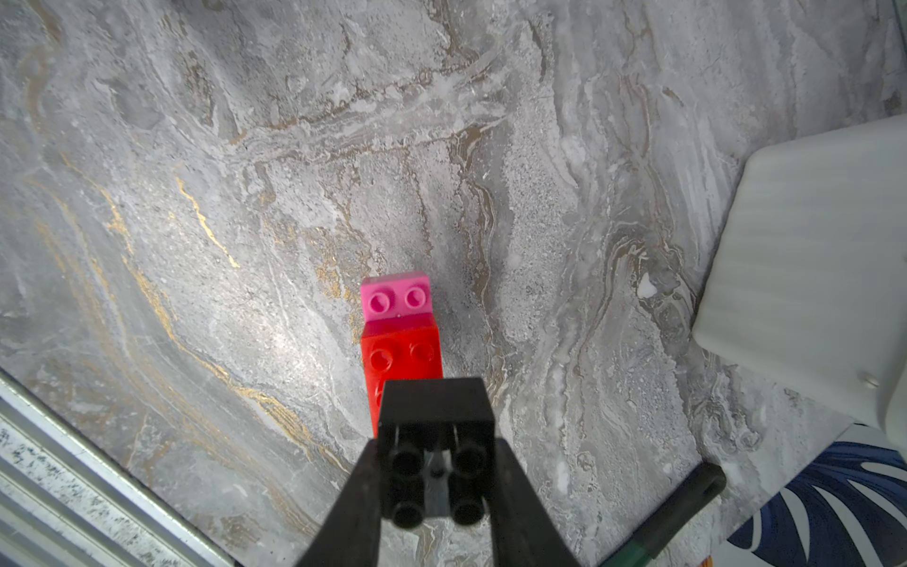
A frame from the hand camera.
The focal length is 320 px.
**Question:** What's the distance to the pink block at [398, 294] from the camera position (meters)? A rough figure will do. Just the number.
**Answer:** 0.14

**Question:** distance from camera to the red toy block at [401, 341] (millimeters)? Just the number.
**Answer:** 133

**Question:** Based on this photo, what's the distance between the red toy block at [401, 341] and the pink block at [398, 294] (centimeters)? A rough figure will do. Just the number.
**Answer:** 2

